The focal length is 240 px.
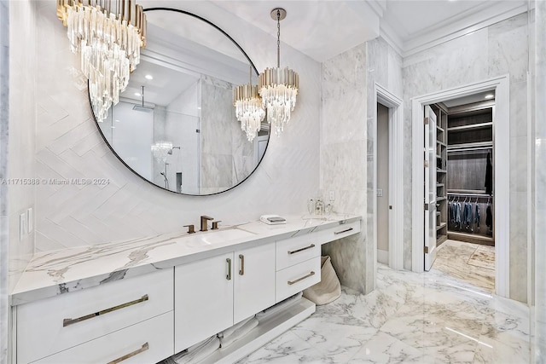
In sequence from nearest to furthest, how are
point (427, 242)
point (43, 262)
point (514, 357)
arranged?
point (43, 262) → point (514, 357) → point (427, 242)

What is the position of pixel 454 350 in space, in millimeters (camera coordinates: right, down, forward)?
(1322, 1232, 1738)

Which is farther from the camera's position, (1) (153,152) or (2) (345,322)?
(2) (345,322)

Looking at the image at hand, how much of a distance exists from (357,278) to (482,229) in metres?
3.95

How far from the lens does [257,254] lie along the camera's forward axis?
5.40 ft

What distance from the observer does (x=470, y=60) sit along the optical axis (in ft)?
8.85

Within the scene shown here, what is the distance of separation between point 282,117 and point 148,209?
130 centimetres

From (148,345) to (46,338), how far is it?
0.42m

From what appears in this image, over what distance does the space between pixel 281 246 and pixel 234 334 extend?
708 millimetres

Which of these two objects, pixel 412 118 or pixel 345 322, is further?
pixel 412 118

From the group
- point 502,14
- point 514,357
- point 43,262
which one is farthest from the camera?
point 502,14

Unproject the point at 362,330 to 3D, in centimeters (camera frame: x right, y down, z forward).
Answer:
(74, 123, 198)

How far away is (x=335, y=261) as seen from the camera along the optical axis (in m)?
2.86

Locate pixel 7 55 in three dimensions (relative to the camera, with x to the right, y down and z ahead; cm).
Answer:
(-83, -39, 75)

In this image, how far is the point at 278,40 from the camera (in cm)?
222

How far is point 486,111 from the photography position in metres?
4.82

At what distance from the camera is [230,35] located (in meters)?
2.13

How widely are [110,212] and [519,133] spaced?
366 centimetres

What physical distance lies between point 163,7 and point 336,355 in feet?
9.12

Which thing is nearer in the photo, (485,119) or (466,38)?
(466,38)

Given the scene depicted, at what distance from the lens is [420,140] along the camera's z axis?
10.3 ft

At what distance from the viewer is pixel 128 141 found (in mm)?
1575

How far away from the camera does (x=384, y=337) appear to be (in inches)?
74.4
